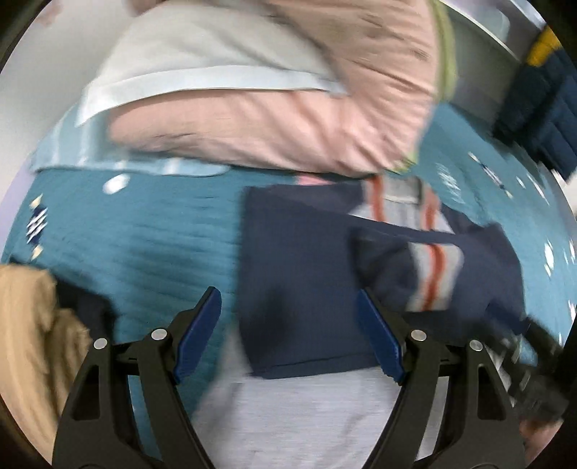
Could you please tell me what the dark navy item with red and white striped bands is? A folded garment
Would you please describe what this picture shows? A black two-jawed gripper is held over a folded dark garment with striped trim, lying on a patterned bed with grey, pink and white fabrics around it.
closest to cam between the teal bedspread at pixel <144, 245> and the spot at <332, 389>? The spot at <332, 389>
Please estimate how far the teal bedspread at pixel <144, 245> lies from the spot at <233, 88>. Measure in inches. 8.4 inches
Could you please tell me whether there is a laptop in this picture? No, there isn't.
